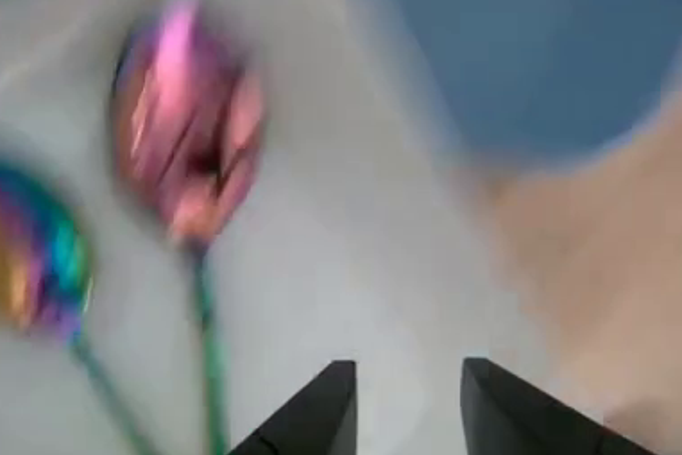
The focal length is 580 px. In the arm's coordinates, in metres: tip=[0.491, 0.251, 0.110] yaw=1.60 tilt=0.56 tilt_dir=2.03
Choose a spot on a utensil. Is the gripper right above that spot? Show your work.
Utensil: at (9, 228)
Where the gripper would land: (239, 303)
Error right in the picture ≈ -0.065 m
Error up in the picture ≈ 0.026 m
Picture right, in the arm's axes = (cos(yaw), sin(yaw)) = (cos(1.60), sin(1.60)) = (-0.029, 1.000)
Picture up, in the arm's axes = (-sin(yaw), cos(yaw)) = (-1.000, -0.029)
Move = error right × picture right + error up × picture up = -0.065 × (-0.029, 1.000) + 0.026 × (-1.000, -0.029) = (-0.024, -0.066) m
Target = tip + move = (0.491, 0.251) + (-0.024, -0.066) = (0.467, 0.185) m
Length of the move = √((-0.024)² + (-0.066)²) = 0.070 m
Lined up (within 0.02 m)? 0.070 ≥ 0.02, so no
